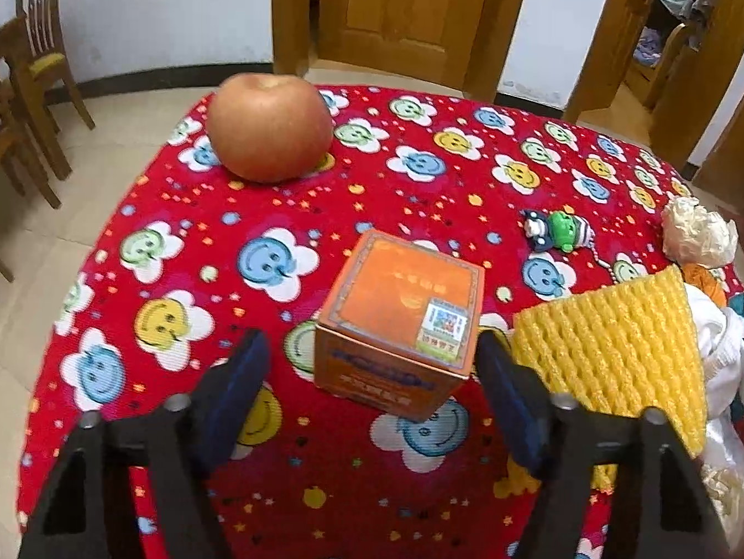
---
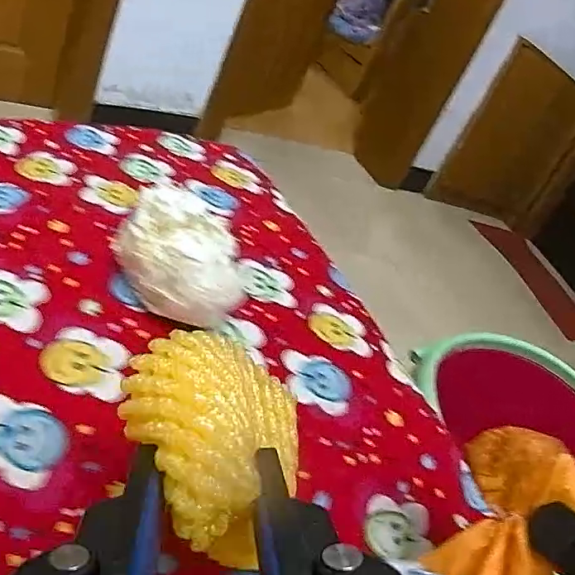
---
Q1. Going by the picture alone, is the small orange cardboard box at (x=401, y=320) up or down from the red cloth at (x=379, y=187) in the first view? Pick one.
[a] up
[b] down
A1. b

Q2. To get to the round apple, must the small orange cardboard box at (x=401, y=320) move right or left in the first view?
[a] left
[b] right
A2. a

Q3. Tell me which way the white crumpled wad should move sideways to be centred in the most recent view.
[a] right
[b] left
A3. a

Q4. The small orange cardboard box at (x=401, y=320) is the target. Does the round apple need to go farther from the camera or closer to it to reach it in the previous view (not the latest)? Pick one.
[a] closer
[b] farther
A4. a

